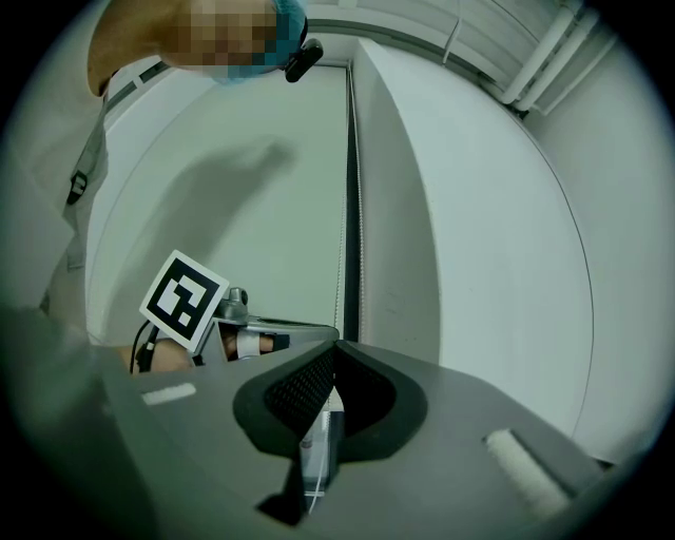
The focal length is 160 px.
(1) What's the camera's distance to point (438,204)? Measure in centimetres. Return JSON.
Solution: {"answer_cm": 10.8}
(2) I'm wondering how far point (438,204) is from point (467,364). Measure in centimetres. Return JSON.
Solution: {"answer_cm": 12.3}
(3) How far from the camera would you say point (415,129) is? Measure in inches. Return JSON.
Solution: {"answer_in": 5.2}
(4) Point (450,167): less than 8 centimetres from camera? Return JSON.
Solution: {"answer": false}
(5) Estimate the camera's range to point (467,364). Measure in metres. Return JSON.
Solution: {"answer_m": 0.086}
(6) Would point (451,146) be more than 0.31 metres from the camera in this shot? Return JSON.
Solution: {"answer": false}
